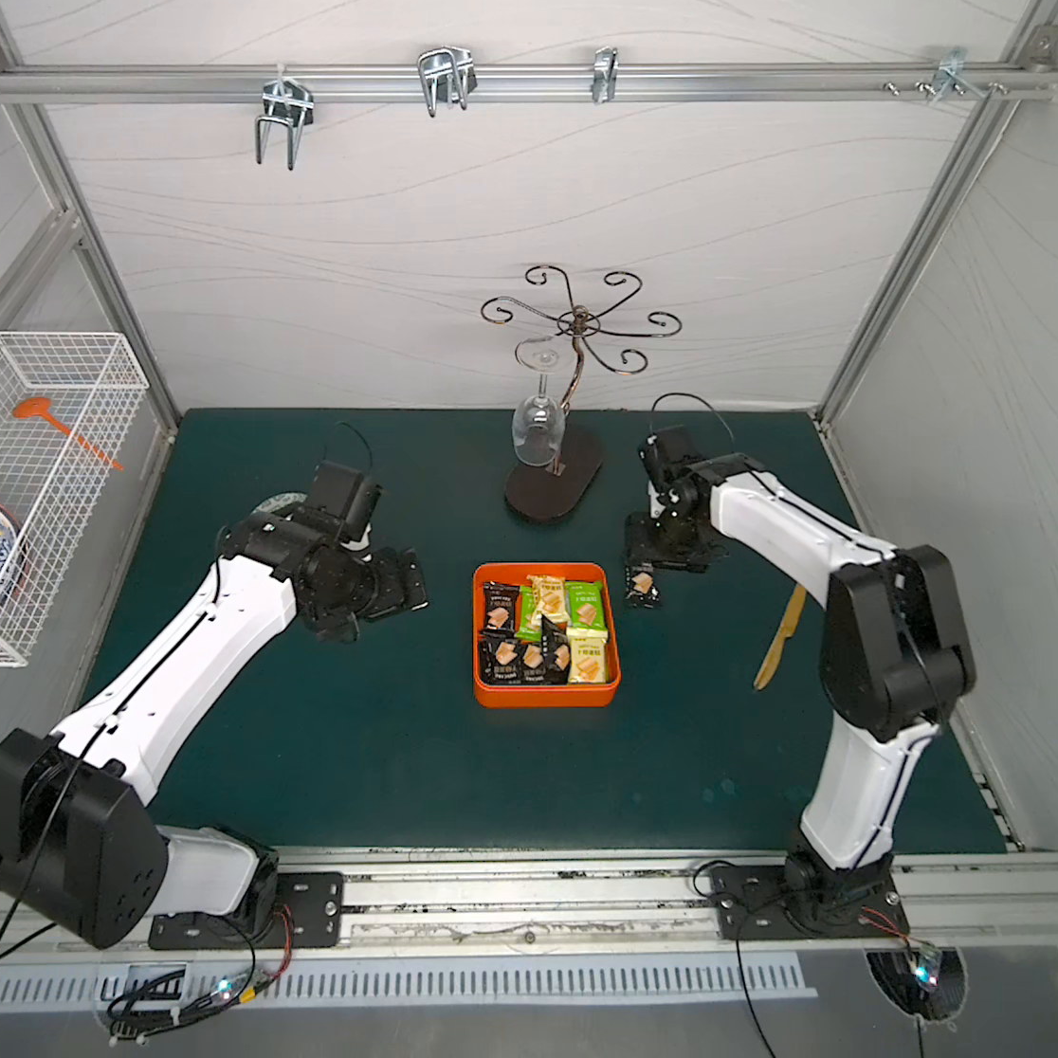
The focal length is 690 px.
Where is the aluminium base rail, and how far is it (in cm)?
(402, 907), 76.2 cm
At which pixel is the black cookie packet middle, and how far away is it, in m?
(555, 635), 0.921 m
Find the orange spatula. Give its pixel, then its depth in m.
(37, 408), 0.792 m
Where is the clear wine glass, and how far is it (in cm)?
(537, 432), 94.1 cm
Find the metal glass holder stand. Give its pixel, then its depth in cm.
(581, 464), 114.7 cm
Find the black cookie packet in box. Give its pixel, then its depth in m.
(501, 656), 0.906 m
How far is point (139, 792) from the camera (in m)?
0.43
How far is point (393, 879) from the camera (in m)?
0.78
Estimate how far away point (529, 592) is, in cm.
98.3
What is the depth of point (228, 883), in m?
0.63
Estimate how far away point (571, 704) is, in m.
0.90
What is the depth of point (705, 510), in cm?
70.7
